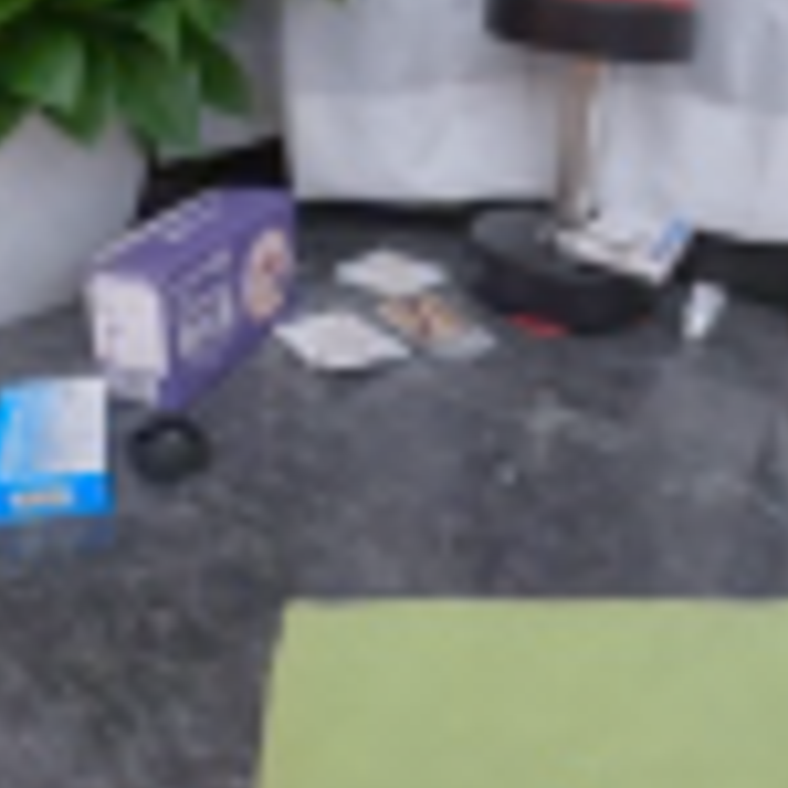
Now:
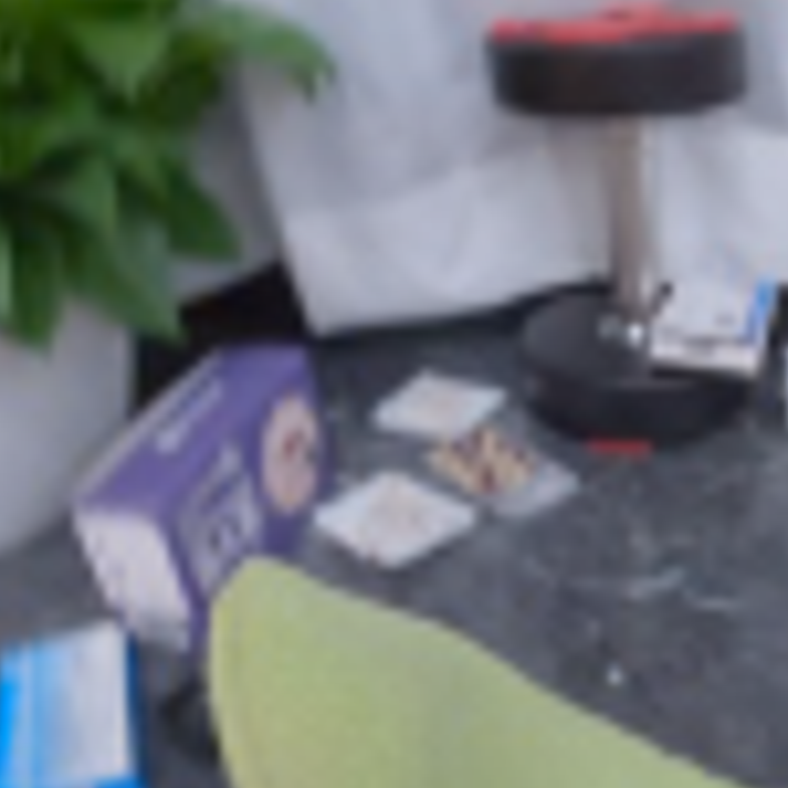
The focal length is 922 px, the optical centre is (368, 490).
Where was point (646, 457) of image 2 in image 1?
[559, 336]
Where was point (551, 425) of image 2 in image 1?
[484, 301]
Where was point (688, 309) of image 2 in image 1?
[612, 226]
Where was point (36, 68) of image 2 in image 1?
out of view
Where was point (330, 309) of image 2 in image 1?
[314, 178]
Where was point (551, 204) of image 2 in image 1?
[515, 128]
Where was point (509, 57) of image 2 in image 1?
out of view
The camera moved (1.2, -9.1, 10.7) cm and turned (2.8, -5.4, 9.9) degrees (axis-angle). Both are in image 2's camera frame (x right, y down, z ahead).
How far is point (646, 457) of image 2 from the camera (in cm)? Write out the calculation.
Match in image 1: (559, 336)
Lens distortion: too large to triangulate
Depth by eye ≈ 56.8 cm
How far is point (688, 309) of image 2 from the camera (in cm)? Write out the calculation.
Match in image 1: (612, 226)
Lens distortion: too large to triangulate
Depth by eye ≈ 56.7 cm
